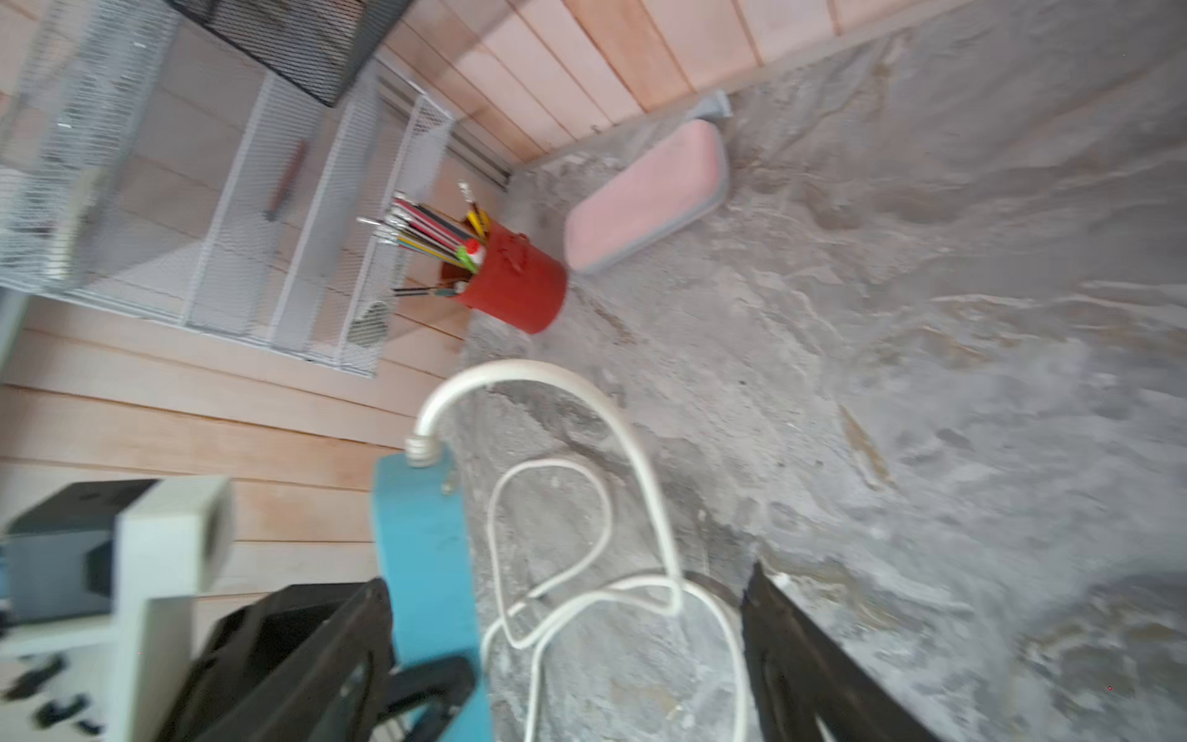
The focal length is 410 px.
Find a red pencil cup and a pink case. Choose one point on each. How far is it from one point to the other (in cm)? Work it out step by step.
Red pencil cup: at (517, 284), depth ≈ 44.4 cm
Pink case: at (674, 187), depth ≈ 35.9 cm
Difference in the image plane ≈ 16.0 cm
Depth difference = 44.4 − 35.9 = 8.5 cm
Straight-line distance = √(difference in the image plane² + depth difference²) = √(16.0² + 8.5²) = 18.1 cm
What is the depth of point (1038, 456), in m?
0.202
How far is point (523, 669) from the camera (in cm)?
38.9
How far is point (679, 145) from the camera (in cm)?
35.8
